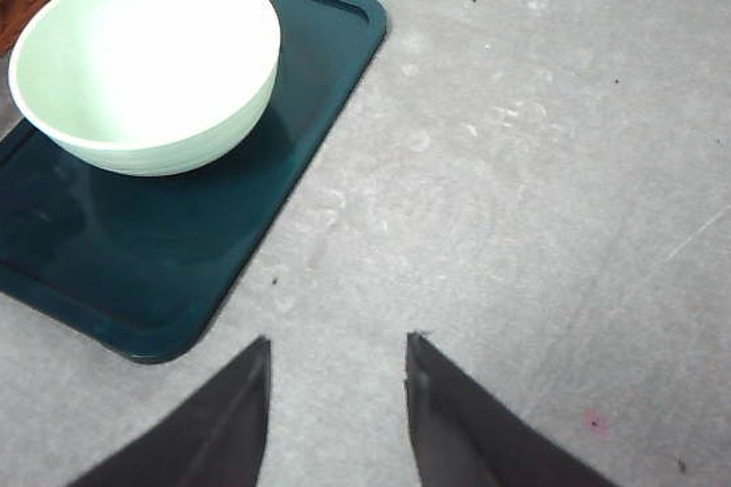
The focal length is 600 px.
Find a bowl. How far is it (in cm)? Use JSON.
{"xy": [143, 69], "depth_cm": 35.2}
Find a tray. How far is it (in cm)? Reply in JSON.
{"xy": [132, 259], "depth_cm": 30.3}
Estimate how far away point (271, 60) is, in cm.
29.6
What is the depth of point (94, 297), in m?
0.292
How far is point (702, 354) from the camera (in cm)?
27.5
